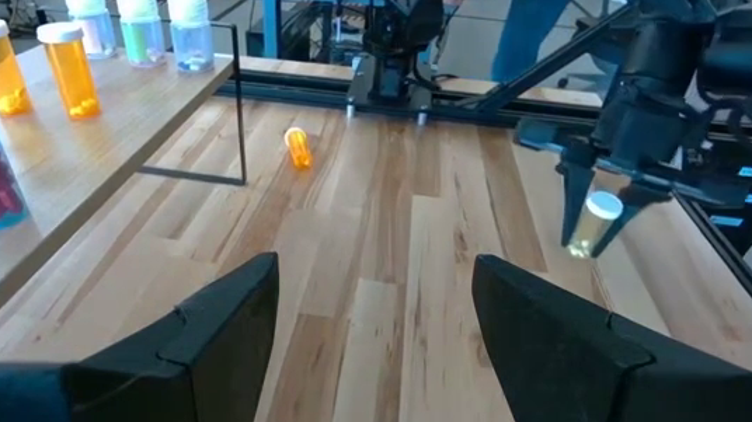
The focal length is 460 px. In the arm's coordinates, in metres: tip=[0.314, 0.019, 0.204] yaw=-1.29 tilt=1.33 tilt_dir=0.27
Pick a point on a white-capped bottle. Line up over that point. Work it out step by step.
White-capped bottle: pixel (591, 226)
Going straight down, the gripper lands: below the image
Error right in the image ≈ 0.213 m
Error up in the image ≈ 0.237 m
Image right, in the arm's axes = (cos(yaw), sin(yaw)) = (cos(-1.29), sin(-1.29)) = (0.277, -0.961)
Image up, in the arm's axes = (-sin(yaw), cos(yaw)) = (0.961, 0.277)
Move = error right × image right + error up × image up = 0.213 × (0.277, -0.961) + 0.237 × (0.961, 0.277) = (0.287, -0.139) m
Goal = tip + move = (0.314, 0.019) + (0.287, -0.139) = (0.601, -0.120) m
Length of the move = √(0.287² + (-0.139)²) = 0.319 m
Already lined up (within 0.02 m)? 0.319 ≥ 0.02, so no
